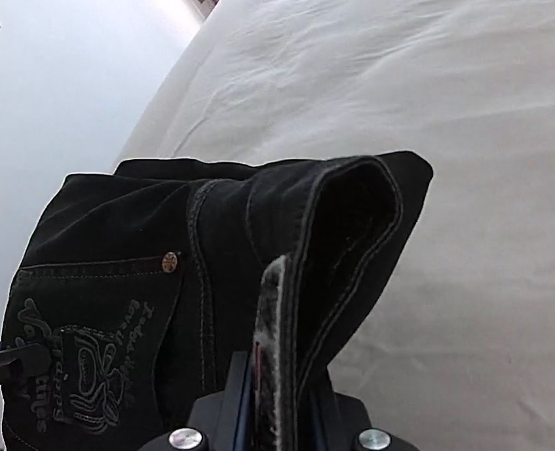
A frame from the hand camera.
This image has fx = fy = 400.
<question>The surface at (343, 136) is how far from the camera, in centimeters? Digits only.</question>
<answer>36</answer>
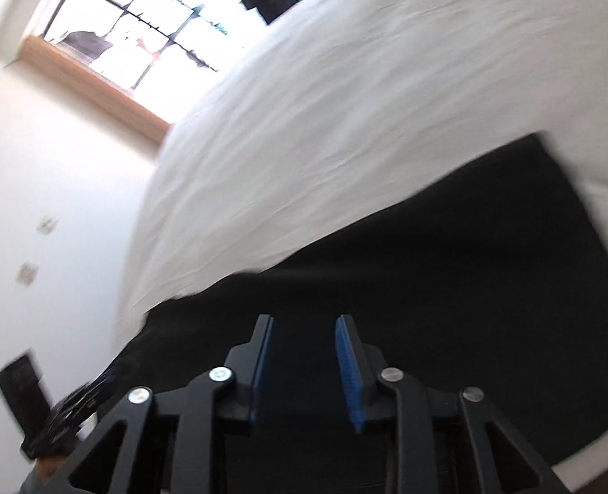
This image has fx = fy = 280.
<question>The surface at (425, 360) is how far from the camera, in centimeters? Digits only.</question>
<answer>13</answer>
